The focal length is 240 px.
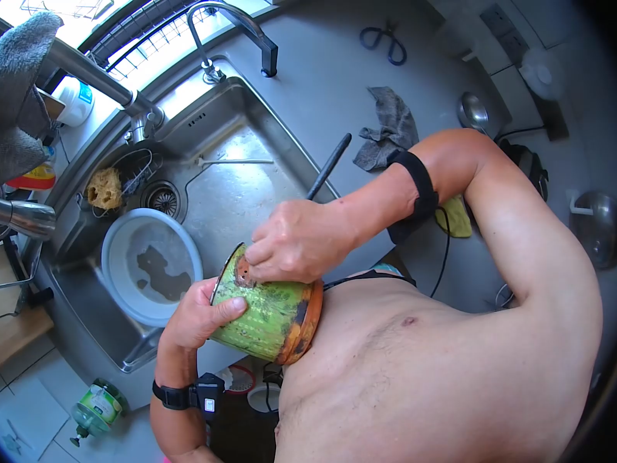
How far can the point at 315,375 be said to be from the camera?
248 millimetres

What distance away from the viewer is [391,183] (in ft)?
0.84

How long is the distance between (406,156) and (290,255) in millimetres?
177

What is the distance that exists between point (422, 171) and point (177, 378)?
40.4cm

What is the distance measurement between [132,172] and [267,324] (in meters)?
0.55

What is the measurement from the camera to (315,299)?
30.4cm

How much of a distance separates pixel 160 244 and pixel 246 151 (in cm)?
36.6

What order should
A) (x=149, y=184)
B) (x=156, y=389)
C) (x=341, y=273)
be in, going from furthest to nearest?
1. (x=149, y=184)
2. (x=341, y=273)
3. (x=156, y=389)

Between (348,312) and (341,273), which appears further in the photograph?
(341,273)

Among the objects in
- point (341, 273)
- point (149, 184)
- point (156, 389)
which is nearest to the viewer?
point (156, 389)

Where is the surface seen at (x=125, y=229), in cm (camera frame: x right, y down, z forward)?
(-52.1, -0.1, 53.3)

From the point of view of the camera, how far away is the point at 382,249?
474 millimetres

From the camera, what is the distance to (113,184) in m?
0.40

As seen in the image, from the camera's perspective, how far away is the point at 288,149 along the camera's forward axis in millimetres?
617

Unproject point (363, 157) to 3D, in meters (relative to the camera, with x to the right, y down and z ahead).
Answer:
(0.113, -0.148, 0.454)

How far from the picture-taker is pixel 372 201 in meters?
0.26

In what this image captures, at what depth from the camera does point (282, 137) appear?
0.60 meters

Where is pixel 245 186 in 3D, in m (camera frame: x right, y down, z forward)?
(-0.174, -0.125, 0.636)

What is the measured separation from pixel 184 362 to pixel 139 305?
1.469ft

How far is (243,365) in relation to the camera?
4.468 feet

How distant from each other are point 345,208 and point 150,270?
0.62m

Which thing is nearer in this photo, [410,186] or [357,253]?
[410,186]

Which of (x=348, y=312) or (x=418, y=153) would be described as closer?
(x=418, y=153)
